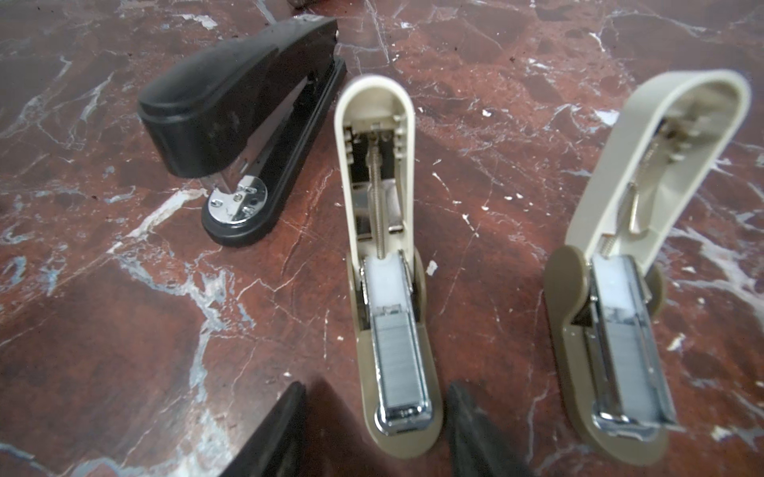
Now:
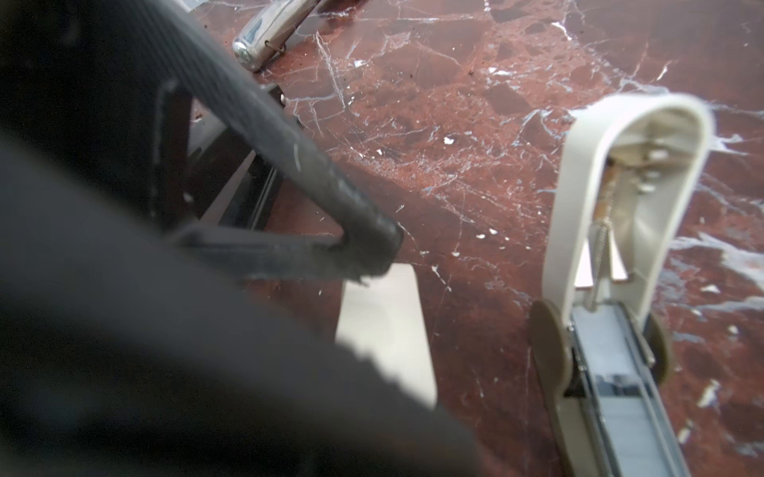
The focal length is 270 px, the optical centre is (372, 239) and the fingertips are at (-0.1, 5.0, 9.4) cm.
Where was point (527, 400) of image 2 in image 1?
[535, 328]
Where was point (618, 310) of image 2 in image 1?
[626, 261]
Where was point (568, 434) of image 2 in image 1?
[570, 351]
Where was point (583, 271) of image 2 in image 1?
[610, 221]
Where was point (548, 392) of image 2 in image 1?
[555, 322]
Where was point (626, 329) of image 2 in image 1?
[631, 275]
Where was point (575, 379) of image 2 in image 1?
[584, 308]
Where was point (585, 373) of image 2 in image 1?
[595, 303]
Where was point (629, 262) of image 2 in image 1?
[646, 220]
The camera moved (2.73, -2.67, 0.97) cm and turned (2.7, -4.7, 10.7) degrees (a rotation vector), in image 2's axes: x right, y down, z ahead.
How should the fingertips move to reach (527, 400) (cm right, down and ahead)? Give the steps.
Match in image 1: (535, 328)
Lens distortion: small
Corrected for the turn = (535, 328) rotated by (-2.7, 4.7, -10.7) degrees = (586, 311)
Shift in y = 311 - 400 = -89 px
Pixels from centre = 311 - 239 = 72 px
Depth = (focal length * move down - pixels from centre * move ahead) / shift = (270 * (-2.67) - 72 * 0.97) / (-89) = (-720.9 - 69.84) / (-89) = -790.74 / (-89) = 8.9 cm
Right of the camera ≈ 5.1 cm
Down from the camera ≈ 5.0 cm
Offset = (right, down, depth) - fingertips = (5.1, 5.0, 8.9) - (-0.1, 5.0, 9.4) = (5.2, 0.0, -0.5) cm
If I closed now, would that point be between the fingertips? no
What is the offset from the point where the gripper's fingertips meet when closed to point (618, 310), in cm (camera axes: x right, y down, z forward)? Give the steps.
Match in image 1: (626, 261)
Lens distortion: small
Corrected for the turn = (626, 261) rotated by (-2.7, 4.7, -10.7) degrees = (672, 222)
Shift in y = 222 - 310 = -88 px
Pixels from centre = 222 - 239 = -17 px
Depth = (focal length * move down - pixels from centre * move ahead) / shift = (270 * (-2.67) - (-17) * 0.97) / (-88) = (-720.9 - (-16.49)) / (-88) = -704.41 / (-88) = 8.0 cm
Right of the camera = (x - centre x) * depth / focal length = (618 - 372) * 8.0 / 270 = 7.3 cm
Down from the camera = (y - centre y) * depth / focal length = (310 - 239) * 8.0 / 270 = 2.1 cm
Offset = (right, down, depth) - fingertips = (7.3, 2.1, 8.0) - (-0.1, 5.0, 9.4) = (7.4, -2.9, -1.4) cm
If I closed now, would that point be between the fingertips? no
